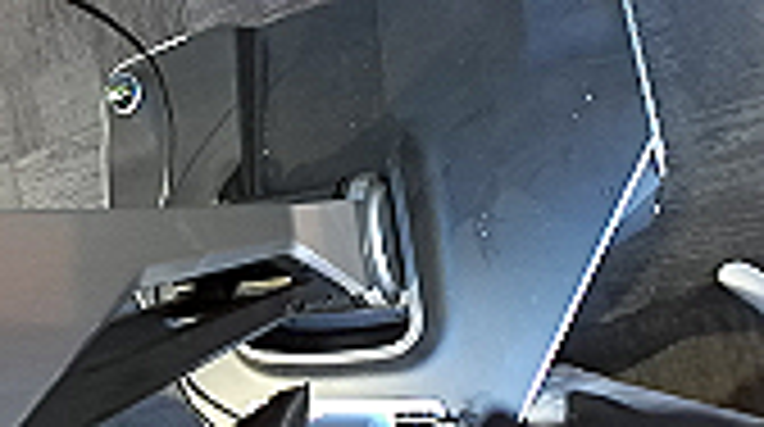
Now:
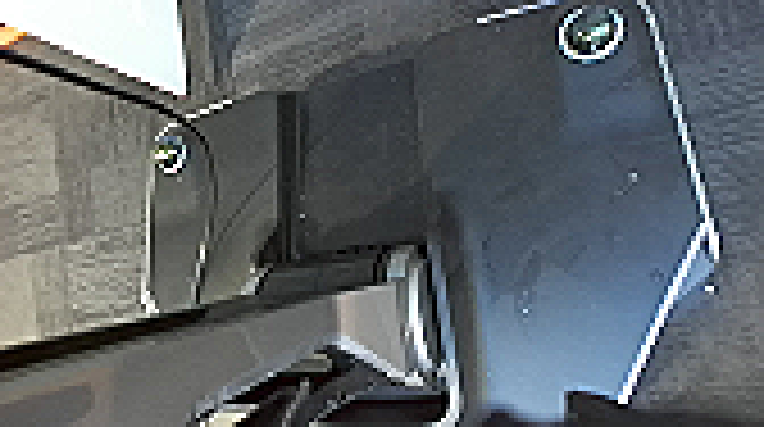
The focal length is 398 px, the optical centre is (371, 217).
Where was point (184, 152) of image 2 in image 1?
[138, 92]
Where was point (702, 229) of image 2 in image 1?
[652, 142]
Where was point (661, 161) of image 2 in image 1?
[615, 80]
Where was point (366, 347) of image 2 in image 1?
[323, 258]
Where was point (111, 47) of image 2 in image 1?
out of view
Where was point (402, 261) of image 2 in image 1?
[361, 187]
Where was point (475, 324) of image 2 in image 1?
[437, 248]
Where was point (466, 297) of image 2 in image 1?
[428, 222]
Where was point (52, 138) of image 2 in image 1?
out of view
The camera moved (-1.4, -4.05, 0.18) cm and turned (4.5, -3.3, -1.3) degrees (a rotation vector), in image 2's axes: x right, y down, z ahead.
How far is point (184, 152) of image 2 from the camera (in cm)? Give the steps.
In image 1: (138, 92)
Lens distortion: small
Without the rotation = (138, 92) rotated by (-4.5, 3.3, 1.3) degrees = (175, 124)
Shift in y = 124 - 152 = -28 px
Pixels from centre = 124 - 217 = -93 px
Depth = (focal length × move down - pixels from centre × move ahead) / shift = (398 × (-4.05) - (-93) × 0.18) / (-28) = (-1611.9 - (-16.74)) / (-28) = -1595.16 / (-28) = 57.0 cm
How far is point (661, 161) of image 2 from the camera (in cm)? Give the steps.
In image 1: (615, 80)
Lens distortion: small
Without the rotation = (615, 80) rotated by (-4.5, 3.3, 1.3) degrees = (644, 116)
Shift in y = 116 - 161 = -45 px
Pixels from centre = 116 - 217 = -101 px
Depth = (focal length × move down - pixels from centre × move ahead) / shift = (398 × (-4.05) - (-101) × 0.18) / (-45) = (-1611.9 - (-18.18)) / (-45) = -1593.72 / (-45) = 35.4 cm
